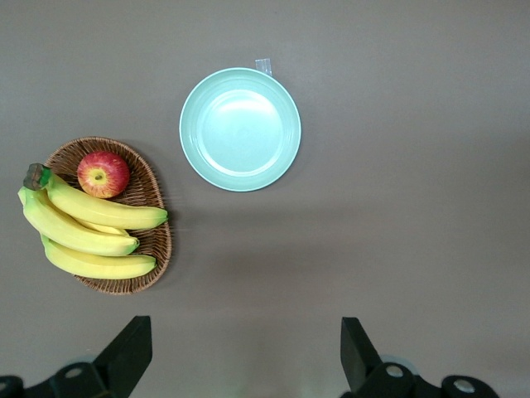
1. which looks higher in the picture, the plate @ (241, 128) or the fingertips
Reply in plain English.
In the picture, the plate @ (241, 128) appears higher than the fingertips.
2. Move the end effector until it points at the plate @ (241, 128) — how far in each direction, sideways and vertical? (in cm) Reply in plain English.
3 cm left and 15 cm up.
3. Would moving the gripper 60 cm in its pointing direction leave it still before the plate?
No.
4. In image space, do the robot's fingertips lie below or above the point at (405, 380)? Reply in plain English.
The robot's fingertips appear above the point at (405, 380) in the 2D image.
